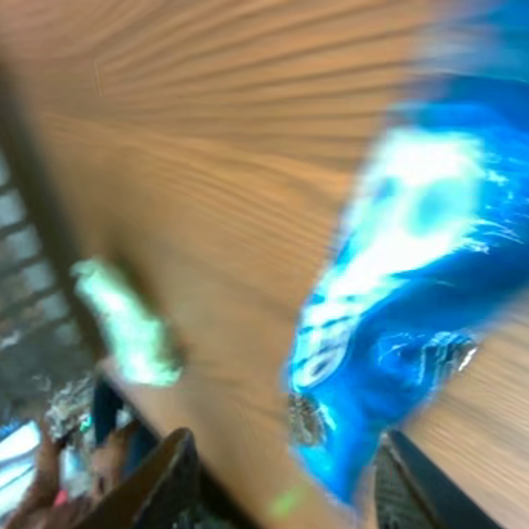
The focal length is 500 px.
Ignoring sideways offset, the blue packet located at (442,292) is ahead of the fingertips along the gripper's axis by 0.043 m.
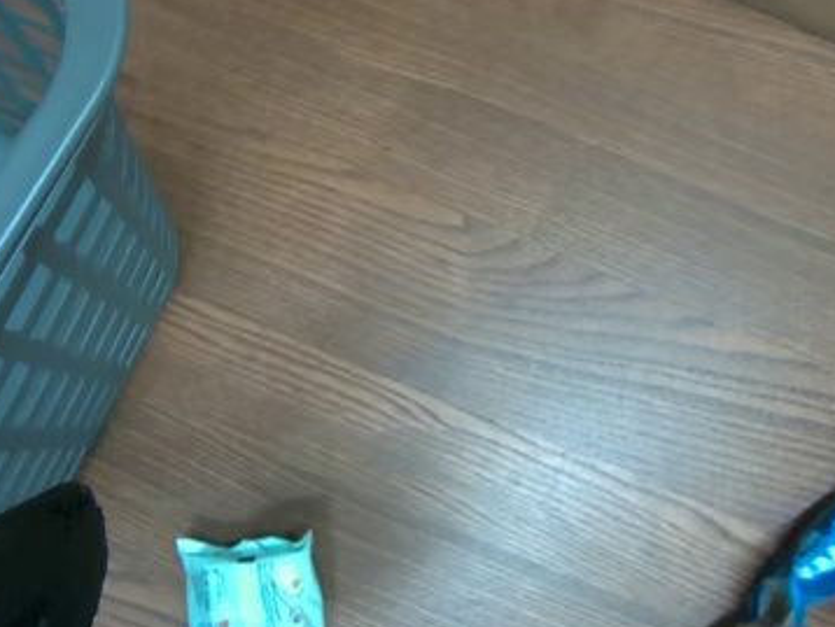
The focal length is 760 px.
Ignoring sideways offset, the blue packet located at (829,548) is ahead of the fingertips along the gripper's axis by 0.267 m.
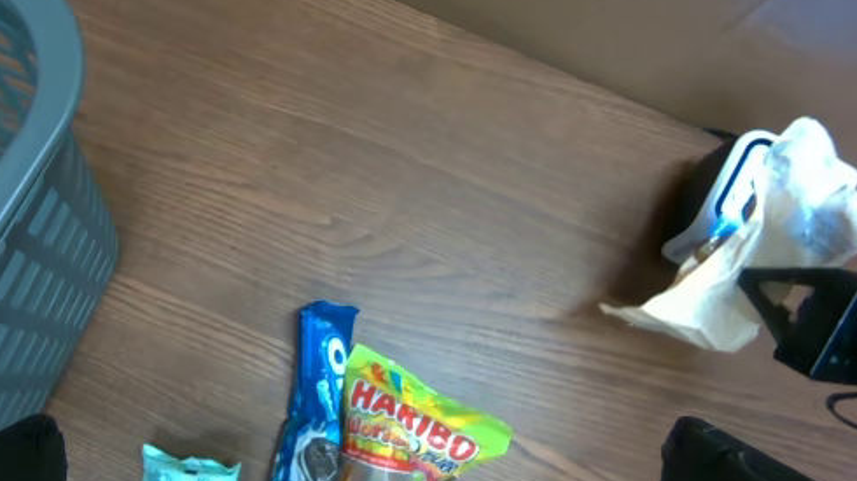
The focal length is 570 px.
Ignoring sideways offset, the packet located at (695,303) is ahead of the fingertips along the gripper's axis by 0.307 m.
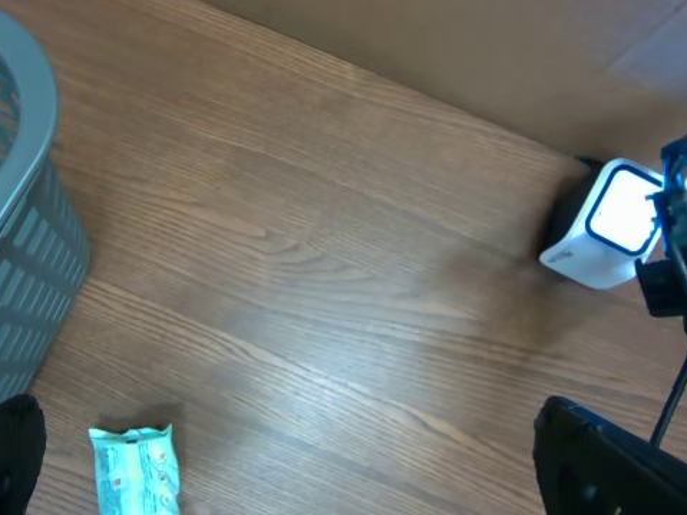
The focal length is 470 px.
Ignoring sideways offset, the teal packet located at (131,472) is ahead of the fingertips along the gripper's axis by 0.213 m.
